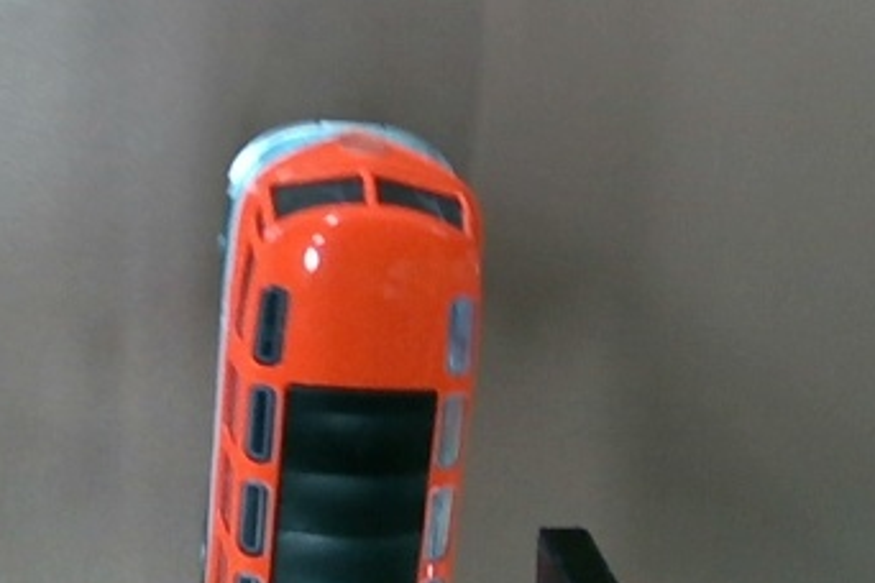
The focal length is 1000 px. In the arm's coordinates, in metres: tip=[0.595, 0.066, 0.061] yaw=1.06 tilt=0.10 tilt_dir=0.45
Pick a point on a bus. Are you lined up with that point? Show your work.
Bus: pixel (346, 458)
Spot straight below the gripper: (247, 546)
Error right in the image ~ 0.017 m
Error up in the image ~ 0.015 m
Image right, in the arm's axes = (cos(yaw), sin(yaw)) = (cos(1.06), sin(1.06)) = (0.489, 0.872)
Image up, in the arm's axes = (-sin(yaw), cos(yaw)) = (-0.872, 0.489)
Move = error right * image right + error up * image up = 0.017 * (0.489, 0.872) + 0.015 * (-0.872, 0.489) = (-0.005, 0.022) m
Goal = tip + move = (0.595, 0.066) + (-0.005, 0.022) = (0.590, 0.088) m
Distance to move = sqrt((-0.005)**2 + 0.022**2) = 0.023 m
Lined up (within 0.02 m)? 0.023 >= 0.02, so no
